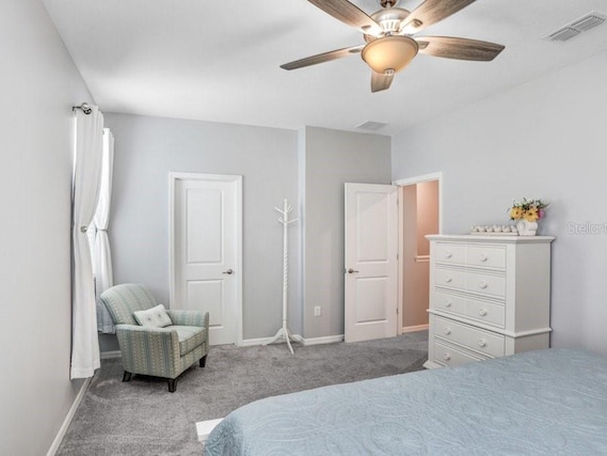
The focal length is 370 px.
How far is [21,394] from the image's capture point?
174 centimetres

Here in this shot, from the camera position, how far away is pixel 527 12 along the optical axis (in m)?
2.23

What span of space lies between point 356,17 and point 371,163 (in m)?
3.24

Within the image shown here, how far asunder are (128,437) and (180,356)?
2.61ft

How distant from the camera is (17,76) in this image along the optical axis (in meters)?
1.69

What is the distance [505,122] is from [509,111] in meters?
0.10

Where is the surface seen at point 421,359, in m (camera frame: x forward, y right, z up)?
(4.08, 1.28, -1.42)

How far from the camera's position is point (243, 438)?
1317mm

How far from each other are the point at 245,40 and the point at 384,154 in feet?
9.75

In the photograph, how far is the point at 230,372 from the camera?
3.60 meters

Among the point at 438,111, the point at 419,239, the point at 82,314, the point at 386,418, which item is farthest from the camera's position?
the point at 419,239

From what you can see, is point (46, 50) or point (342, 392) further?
point (46, 50)

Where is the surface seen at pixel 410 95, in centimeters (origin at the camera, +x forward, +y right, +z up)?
(360, 102, 126)

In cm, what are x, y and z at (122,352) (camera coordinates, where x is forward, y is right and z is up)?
(319, -159, -109)

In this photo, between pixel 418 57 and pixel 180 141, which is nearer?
pixel 418 57

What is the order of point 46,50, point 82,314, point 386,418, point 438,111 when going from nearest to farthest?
point 386,418 → point 46,50 → point 82,314 → point 438,111

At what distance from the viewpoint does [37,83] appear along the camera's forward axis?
1968mm

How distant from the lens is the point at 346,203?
15.5 feet

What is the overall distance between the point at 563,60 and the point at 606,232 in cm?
131

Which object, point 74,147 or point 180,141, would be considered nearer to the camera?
point 74,147

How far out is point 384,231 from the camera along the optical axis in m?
4.94

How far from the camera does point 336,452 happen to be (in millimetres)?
1185

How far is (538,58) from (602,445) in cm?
263
